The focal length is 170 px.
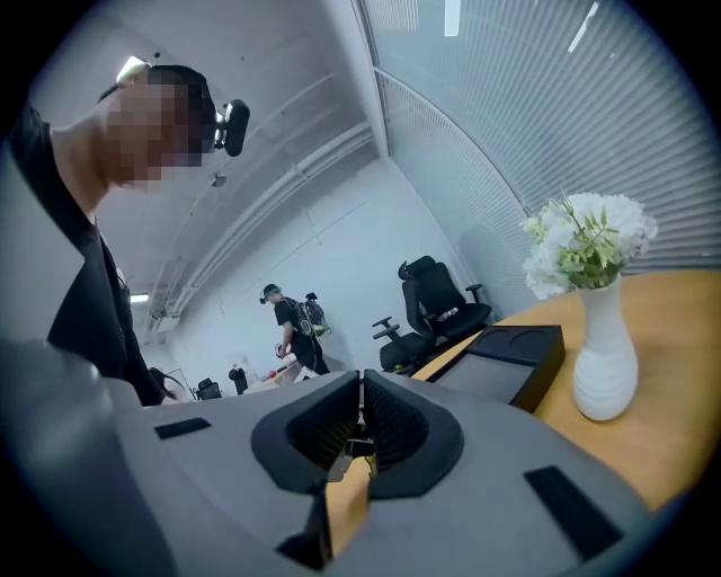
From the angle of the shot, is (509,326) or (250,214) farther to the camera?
(250,214)

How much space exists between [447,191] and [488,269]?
0.70 metres

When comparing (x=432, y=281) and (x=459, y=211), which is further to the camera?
(x=432, y=281)

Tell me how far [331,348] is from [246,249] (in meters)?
2.22

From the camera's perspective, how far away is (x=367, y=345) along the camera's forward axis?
2111mm

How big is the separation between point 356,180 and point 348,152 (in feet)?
1.32

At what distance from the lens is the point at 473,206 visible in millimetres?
940

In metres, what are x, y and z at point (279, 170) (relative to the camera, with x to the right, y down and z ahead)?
(-1.220, -1.744, 2.111)

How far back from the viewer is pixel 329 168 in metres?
2.23

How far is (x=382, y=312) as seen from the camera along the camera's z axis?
6.747 ft

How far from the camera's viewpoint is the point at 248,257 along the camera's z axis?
2.59 m

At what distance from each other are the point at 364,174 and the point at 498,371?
8.286ft

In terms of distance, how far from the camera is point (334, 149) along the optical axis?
168.4 cm

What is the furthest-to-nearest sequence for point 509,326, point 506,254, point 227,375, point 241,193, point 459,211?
point 227,375, point 241,193, point 459,211, point 506,254, point 509,326

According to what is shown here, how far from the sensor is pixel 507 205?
0.65 metres

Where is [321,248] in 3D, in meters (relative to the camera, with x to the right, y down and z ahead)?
(-0.545, -0.530, 2.253)

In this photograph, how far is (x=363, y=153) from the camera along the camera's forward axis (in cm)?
209.4
